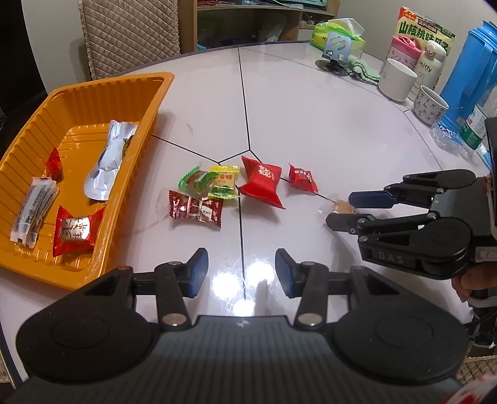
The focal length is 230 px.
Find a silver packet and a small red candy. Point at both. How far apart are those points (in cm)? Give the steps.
Silver packet: pixel (108, 162), depth ≈ 22.6 cm
Small red candy: pixel (301, 178), depth ≈ 23.8 cm
Offset in the image plane ≈ 21.2 cm
Depth offset = 23.8 − 22.6 = 1.2 cm
Distance = √(offset in the image plane² + depth offset²) = √(21.2² + 1.2²) = 21.2 cm
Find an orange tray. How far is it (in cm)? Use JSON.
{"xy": [130, 155], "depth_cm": 17.7}
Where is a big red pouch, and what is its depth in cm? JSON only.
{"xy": [262, 182], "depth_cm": 21.7}
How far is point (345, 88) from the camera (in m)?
0.43
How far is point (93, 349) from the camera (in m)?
0.04
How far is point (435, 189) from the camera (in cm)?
15.3
